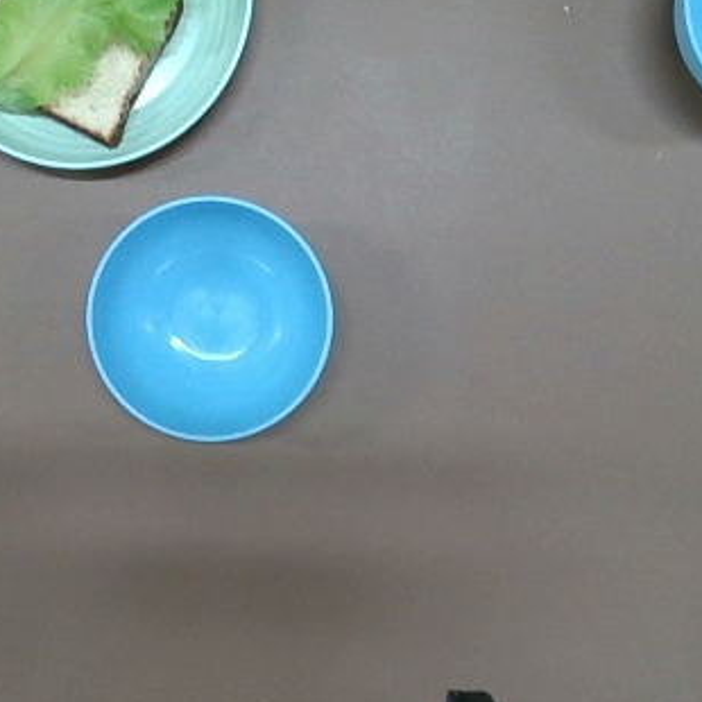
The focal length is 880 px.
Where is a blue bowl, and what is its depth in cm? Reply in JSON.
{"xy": [209, 302], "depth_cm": 52.1}
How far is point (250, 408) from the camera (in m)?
0.508
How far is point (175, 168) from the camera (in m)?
0.524
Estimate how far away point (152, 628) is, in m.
0.557
